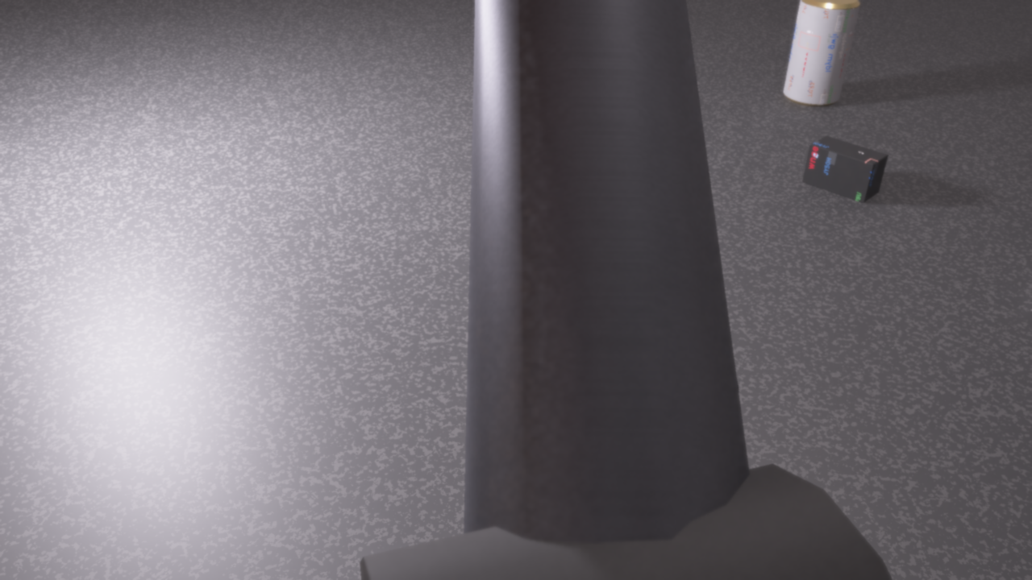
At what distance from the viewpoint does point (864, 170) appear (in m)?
0.850

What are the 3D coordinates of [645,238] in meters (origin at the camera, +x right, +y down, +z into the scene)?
(0.026, -0.010, 0.177)

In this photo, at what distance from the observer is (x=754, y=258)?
0.774 metres

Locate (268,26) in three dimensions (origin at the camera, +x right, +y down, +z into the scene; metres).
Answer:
(-0.363, -0.388, 1.318)

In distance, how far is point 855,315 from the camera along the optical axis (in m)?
0.702

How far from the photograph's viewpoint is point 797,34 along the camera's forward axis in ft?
3.462

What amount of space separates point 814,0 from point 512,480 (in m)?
1.000

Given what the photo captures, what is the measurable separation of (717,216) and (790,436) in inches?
11.97

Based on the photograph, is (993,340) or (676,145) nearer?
(676,145)

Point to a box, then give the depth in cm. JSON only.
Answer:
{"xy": [845, 168], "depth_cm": 86.4}

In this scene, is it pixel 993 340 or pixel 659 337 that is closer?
pixel 659 337

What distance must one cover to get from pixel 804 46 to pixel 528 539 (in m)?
1.011

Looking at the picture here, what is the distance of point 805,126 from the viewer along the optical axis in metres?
1.028

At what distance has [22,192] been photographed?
2.808 feet

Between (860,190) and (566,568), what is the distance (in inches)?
31.46

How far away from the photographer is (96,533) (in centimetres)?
50.4

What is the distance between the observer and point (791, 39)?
1.305m

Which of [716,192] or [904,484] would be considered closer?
[904,484]
